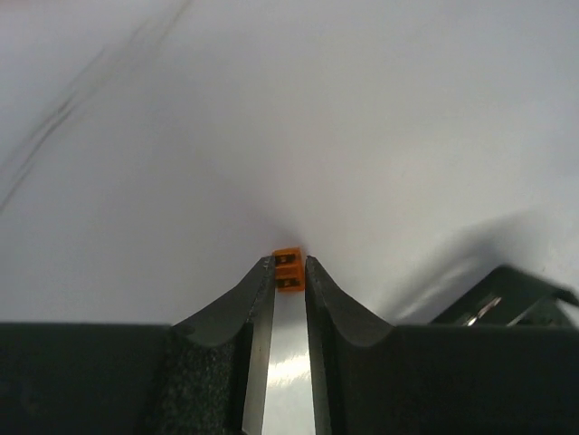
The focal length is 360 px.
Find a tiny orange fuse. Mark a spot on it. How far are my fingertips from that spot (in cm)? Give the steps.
Where the fingertips would meet: pixel (274, 261), depth ≈ 15.0 cm
Tiny orange fuse: pixel (290, 274), depth ≈ 14.6 cm
Ahead = object depth - fingertip depth = 14.6 - 15.0 = -0.4 cm
Right of the fingertips ≈ 0.7 cm
Down from the fingertips ≈ 0.5 cm
Distance = sqrt(ahead^2 + right^2 + down^2) = sqrt((-0.4)^2 + 0.7^2 + 0.5^2) = 0.9 cm
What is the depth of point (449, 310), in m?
0.153
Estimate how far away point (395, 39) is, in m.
0.140
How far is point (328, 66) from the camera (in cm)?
14.2
